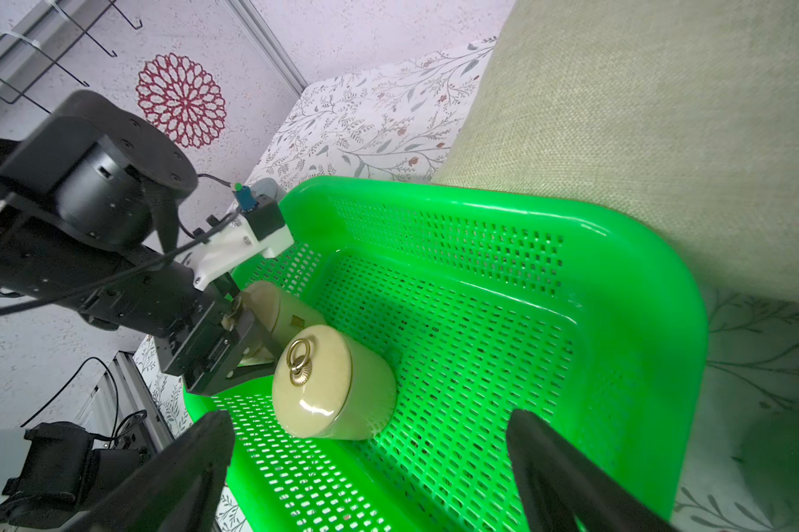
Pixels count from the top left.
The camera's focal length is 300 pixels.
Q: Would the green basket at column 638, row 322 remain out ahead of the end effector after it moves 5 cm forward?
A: Yep.
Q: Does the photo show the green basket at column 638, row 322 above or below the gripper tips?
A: Above.
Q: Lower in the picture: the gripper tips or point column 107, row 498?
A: Point column 107, row 498.
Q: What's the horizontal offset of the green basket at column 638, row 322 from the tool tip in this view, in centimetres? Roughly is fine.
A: right: 15
